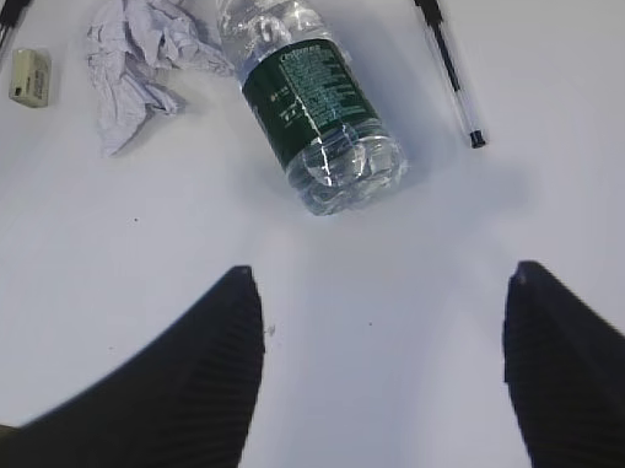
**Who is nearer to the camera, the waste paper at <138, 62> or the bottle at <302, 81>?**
The bottle

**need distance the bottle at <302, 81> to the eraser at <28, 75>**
0.187 meters

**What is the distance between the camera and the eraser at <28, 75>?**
0.375 meters

